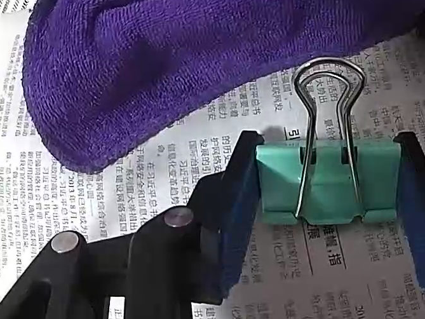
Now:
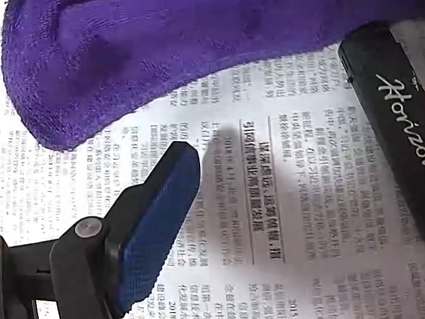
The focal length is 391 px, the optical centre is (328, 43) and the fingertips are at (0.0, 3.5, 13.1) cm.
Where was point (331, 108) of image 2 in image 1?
[375, 109]
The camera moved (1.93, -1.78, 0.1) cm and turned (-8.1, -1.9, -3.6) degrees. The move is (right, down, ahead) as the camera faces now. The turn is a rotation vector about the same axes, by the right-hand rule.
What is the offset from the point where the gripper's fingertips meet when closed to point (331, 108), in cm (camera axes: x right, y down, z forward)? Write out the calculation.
Match in image 1: (375, 109)
Lens distortion: small
Without the rotation = (375, 109) rotated by (8.1, 1.9, 3.6) degrees = (385, 56)
Disparity in x = 385 - 331 = 54 px
Pixels from centre = 385 - 328 = 57 px
Depth = (focal length * move right - pixels from centre * move ahead) / disparity = (391 * 1.93 - 57 * 0.1) / 54 = (754.63 - 5.7) / 54 = 748.93 / 54 = 13.9 cm
Right of the camera = (x - centre x) * depth / focal length = (331 - 328) * 13.9 / 391 = 0.1 cm
Down from the camera = (y - centre y) * depth / focal length = (108 - 43) * 13.9 / 391 = 2.3 cm
Offset = (right, down, depth) - fingertips = (0.1, 2.3, 13.9) - (0.0, 3.5, 13.1) = (0.1, -1.2, 0.8) cm
Between the fingers? maybe
